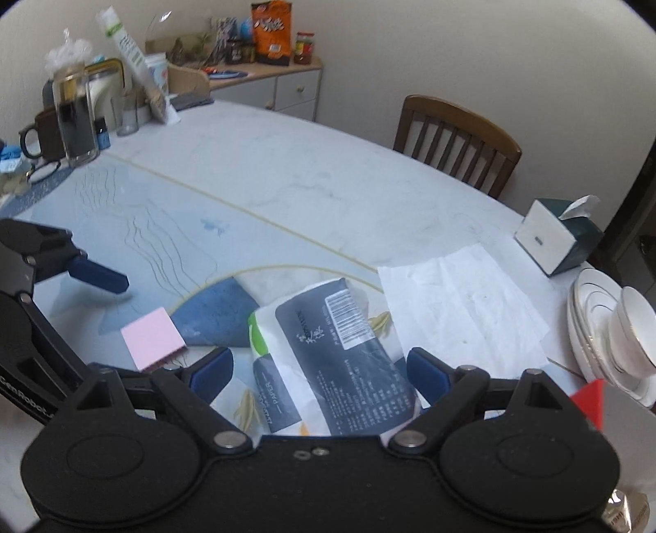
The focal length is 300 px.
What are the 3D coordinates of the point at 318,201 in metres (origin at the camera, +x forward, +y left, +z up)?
(0.361, 0.003, 0.095)

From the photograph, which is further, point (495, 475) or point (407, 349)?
point (407, 349)

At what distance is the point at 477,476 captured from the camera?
0.131 feet

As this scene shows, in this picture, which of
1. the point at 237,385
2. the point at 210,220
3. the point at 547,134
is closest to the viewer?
the point at 237,385

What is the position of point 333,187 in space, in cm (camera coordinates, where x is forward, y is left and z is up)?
(38.7, -1.7, 12.1)

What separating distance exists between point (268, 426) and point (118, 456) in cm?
15.5

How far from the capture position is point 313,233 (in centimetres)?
31.9

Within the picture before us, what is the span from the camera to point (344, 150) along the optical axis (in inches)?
18.60

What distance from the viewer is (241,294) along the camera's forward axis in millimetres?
252

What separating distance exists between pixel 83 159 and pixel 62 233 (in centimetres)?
32.1

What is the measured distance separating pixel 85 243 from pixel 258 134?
1.104 feet

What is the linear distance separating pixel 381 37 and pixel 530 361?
43.54 inches

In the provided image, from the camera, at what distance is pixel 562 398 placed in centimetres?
6.4

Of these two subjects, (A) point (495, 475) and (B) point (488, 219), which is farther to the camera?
(B) point (488, 219)

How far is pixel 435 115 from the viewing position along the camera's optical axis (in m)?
0.903

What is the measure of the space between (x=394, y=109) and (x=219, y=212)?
0.957 m

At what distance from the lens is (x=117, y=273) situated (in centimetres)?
20.8

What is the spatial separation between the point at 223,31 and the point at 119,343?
3.715 feet

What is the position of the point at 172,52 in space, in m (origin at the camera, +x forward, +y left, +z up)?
(0.637, 0.440, 0.674)

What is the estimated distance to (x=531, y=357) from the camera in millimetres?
246

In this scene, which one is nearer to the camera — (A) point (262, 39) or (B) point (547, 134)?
(B) point (547, 134)

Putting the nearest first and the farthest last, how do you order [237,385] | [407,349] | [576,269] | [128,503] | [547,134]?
[128,503]
[237,385]
[407,349]
[576,269]
[547,134]

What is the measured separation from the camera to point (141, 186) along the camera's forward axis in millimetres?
340
